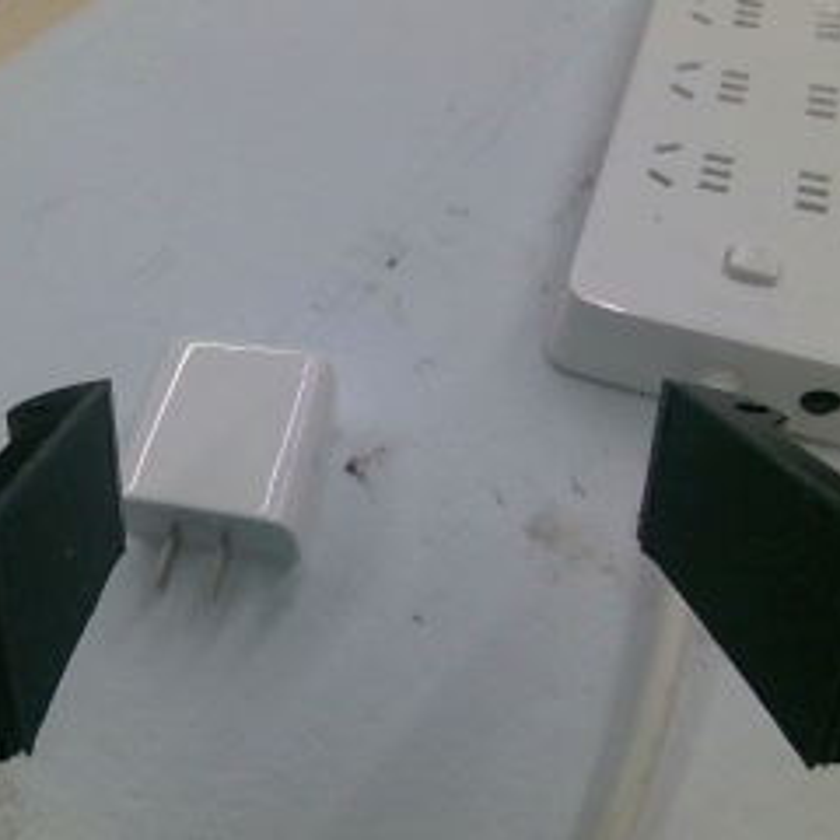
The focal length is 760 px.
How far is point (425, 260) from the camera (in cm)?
24.5
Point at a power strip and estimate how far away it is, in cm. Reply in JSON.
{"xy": [754, 278], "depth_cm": 19.1}
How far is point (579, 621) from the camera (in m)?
0.180
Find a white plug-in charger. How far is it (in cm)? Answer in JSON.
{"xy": [236, 421], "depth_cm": 18.5}
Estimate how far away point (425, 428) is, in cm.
21.1
